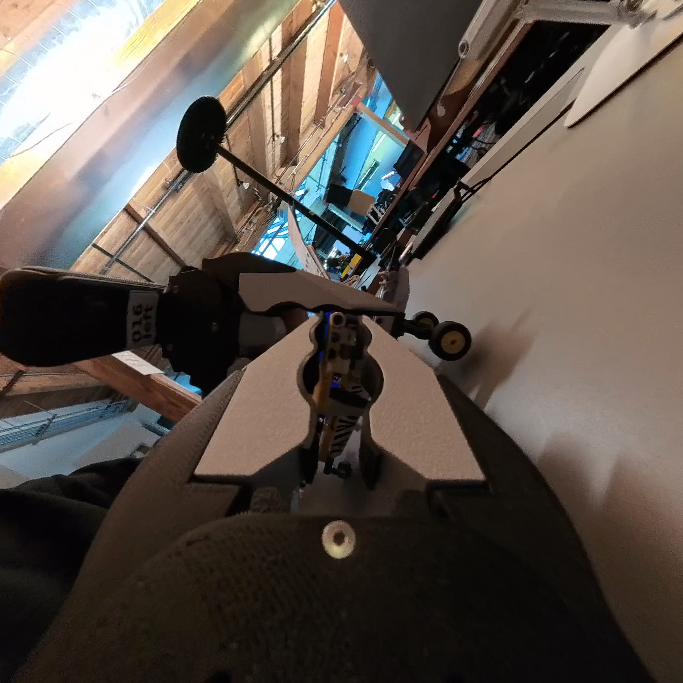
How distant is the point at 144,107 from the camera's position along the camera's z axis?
2145 mm

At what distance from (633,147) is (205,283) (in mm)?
308

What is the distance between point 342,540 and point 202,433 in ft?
0.14

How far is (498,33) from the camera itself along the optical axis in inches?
10.81

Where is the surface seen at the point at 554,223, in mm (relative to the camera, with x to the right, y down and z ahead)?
(172, -95, 232)

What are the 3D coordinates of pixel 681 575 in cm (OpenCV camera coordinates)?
(9.2, 6.3, 7.8)

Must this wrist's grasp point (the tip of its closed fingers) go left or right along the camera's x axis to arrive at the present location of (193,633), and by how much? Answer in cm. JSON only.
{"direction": "left", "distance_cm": 2.1}

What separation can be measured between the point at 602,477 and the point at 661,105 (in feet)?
0.87

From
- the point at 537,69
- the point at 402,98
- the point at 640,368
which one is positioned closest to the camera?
the point at 640,368

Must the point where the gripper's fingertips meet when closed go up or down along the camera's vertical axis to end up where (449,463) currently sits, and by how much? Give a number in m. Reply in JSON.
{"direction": "down", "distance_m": 0.043}

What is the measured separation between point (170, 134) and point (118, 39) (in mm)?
555

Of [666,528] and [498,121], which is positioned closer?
[666,528]

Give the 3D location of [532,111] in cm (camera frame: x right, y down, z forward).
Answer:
(32.5, -39.2, 48.8)

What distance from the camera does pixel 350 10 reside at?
1.304ft

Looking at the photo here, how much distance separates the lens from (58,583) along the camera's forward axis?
0.795 ft

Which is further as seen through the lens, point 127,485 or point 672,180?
point 672,180

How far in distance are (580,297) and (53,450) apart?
5.29 metres

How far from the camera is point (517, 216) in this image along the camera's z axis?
30.3cm

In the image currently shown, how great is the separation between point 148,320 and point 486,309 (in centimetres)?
26.0

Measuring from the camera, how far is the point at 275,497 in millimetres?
59

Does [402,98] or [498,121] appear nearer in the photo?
[402,98]

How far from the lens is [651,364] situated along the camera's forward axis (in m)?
0.11

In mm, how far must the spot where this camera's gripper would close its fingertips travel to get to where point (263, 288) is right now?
58

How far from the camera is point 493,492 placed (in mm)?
61

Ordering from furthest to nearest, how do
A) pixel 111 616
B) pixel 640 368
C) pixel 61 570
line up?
pixel 61 570 > pixel 640 368 > pixel 111 616

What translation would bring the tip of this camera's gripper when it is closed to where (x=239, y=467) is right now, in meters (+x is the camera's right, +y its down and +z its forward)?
(-0.023, 0.043, -0.087)

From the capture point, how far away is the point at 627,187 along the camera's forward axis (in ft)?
0.60
